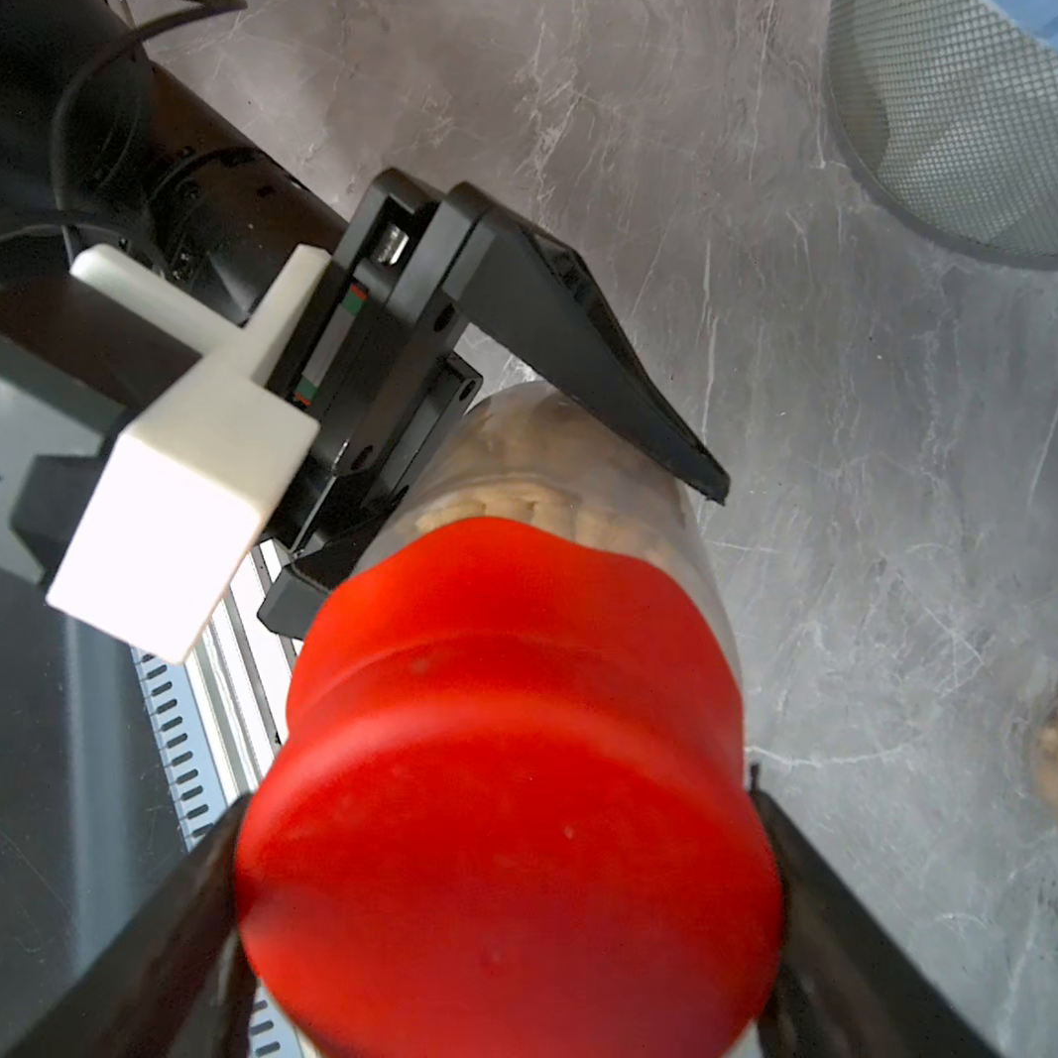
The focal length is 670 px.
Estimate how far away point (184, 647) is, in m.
0.093
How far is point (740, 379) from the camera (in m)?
0.355
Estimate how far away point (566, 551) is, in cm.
8.9
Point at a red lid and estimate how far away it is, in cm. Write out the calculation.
Position in the image: (513, 881)
Endpoints: (260, 788), (743, 788)
Size in the image = 743 - 260 = 483 px
Real size ≈ 5.1 cm
Depth = focal length * real size / size in the image = 670 * 5.1 / 483 = 7.1 cm
